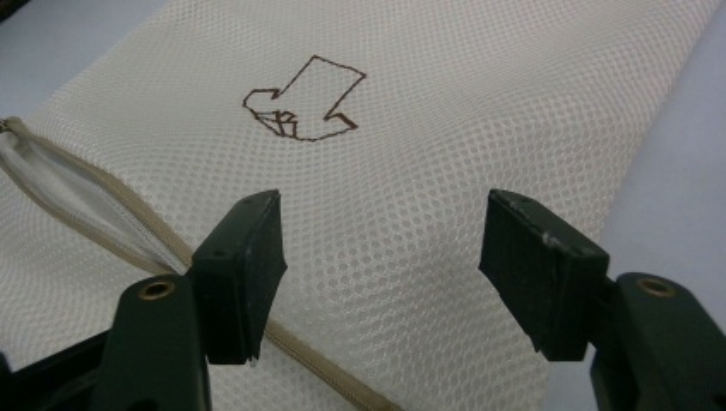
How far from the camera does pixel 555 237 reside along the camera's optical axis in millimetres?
76

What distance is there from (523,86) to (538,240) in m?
0.122

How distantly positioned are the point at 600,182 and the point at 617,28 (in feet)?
0.316

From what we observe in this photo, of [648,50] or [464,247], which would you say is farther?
[648,50]

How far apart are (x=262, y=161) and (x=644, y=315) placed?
0.150m

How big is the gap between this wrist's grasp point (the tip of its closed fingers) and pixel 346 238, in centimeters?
3.2

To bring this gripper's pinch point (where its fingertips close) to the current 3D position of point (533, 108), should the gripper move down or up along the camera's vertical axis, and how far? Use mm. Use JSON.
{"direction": "up", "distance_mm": 51}

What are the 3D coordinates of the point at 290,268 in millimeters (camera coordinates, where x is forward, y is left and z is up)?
(137, 26, -23)

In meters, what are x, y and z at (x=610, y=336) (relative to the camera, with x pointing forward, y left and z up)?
(0.068, -0.046, -0.024)

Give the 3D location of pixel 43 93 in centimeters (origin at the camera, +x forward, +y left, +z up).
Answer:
(23.4, 20.1, 7.2)

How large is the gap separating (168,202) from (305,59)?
0.369ft

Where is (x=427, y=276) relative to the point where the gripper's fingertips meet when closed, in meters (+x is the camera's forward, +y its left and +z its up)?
(0.021, -0.015, -0.017)

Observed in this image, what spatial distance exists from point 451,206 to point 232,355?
3.77 inches

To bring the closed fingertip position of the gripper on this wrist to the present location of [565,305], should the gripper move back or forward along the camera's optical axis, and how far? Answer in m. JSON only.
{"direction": "back", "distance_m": 0.038}

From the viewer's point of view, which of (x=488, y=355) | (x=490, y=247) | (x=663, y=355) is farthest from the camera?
(x=488, y=355)

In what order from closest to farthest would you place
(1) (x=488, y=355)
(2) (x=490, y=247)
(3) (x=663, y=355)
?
(3) (x=663, y=355), (2) (x=490, y=247), (1) (x=488, y=355)

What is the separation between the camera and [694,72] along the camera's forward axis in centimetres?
18.3

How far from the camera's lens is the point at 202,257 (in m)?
0.071

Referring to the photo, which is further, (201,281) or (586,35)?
(586,35)

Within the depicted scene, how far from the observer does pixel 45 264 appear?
16.5cm

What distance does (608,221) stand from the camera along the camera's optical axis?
158mm

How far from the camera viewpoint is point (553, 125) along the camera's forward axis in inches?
6.19

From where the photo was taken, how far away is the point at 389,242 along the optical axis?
0.136 metres

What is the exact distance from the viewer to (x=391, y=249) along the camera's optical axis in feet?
0.443

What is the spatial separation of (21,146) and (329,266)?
0.171m

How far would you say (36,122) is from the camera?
0.189 meters

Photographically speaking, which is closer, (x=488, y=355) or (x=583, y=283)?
(x=583, y=283)
